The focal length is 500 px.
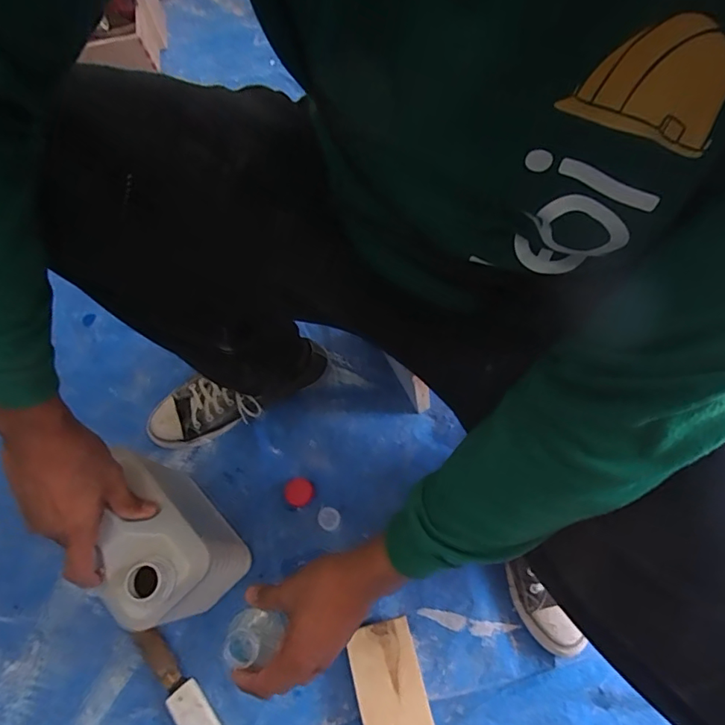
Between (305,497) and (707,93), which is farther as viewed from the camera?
(305,497)

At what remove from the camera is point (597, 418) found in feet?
0.931

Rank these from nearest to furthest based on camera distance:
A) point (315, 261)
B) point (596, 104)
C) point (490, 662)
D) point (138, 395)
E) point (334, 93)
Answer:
point (596, 104)
point (334, 93)
point (315, 261)
point (490, 662)
point (138, 395)

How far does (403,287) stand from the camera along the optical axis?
1.477 ft

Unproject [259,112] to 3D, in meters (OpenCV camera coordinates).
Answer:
(-0.090, -0.219, 0.438)

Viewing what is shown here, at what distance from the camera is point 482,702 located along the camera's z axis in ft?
1.966

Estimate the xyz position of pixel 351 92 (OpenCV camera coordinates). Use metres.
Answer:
(-0.007, -0.165, 0.305)

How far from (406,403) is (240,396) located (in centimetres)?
24.7

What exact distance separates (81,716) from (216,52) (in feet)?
3.940

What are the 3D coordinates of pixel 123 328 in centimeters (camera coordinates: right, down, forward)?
(-39.7, -5.6, 83.1)

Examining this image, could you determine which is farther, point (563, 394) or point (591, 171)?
point (563, 394)

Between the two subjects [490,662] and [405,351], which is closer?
[405,351]

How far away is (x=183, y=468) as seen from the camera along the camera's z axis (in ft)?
2.465

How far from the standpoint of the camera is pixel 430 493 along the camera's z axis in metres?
0.394

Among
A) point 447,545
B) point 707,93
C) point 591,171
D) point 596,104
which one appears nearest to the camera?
point 707,93

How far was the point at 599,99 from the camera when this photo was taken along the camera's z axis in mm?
212

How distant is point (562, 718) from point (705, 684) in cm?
42.2

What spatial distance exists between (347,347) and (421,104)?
0.554 metres

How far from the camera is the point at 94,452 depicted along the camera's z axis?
1.488 ft

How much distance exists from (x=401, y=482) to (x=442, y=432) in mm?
93

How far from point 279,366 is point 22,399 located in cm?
32.7

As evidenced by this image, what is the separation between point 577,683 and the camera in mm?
594

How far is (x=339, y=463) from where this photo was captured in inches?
28.55
